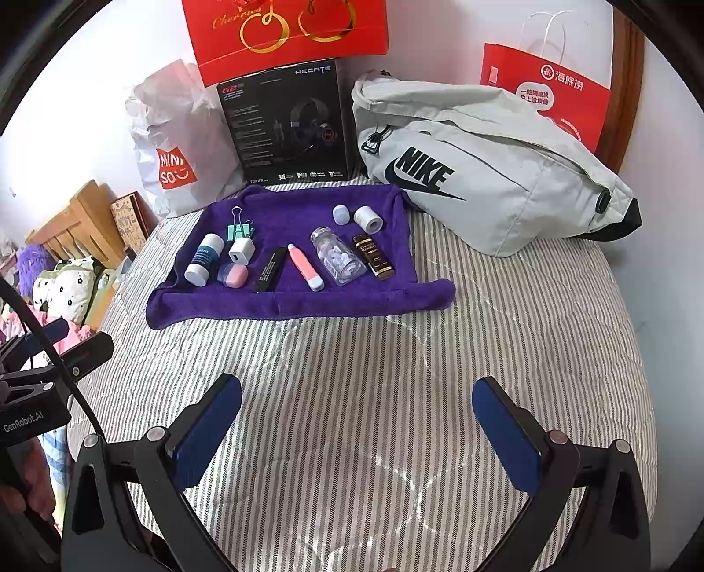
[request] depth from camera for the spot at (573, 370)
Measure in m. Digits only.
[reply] 0.233
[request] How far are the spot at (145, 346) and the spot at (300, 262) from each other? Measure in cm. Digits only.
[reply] 26.4
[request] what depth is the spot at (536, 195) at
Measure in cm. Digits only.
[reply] 23.2
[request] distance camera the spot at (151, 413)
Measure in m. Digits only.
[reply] 0.240
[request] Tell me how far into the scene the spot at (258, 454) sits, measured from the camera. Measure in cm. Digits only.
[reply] 21.8
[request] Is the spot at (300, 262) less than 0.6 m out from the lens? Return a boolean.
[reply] True
